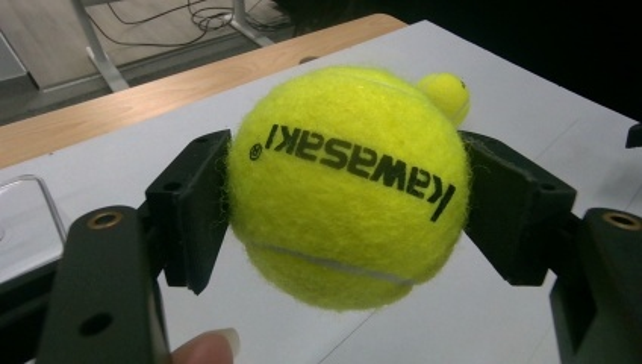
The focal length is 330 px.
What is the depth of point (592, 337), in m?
0.06
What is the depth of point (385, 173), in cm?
7.7
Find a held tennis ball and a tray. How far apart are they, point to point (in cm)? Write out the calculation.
Held tennis ball: at (349, 185), depth ≈ 7.7 cm
Tray: at (31, 220), depth ≈ 25.9 cm
Offset across the image ≈ 23.9 cm
Depth offset = 25.9 - 7.7 = 18.2 cm
Straight-line distance = sqrt(offset across the image^2 + depth offset^2) = sqrt(23.9^2 + 18.2^2) = 30.0 cm
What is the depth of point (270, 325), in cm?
21.9
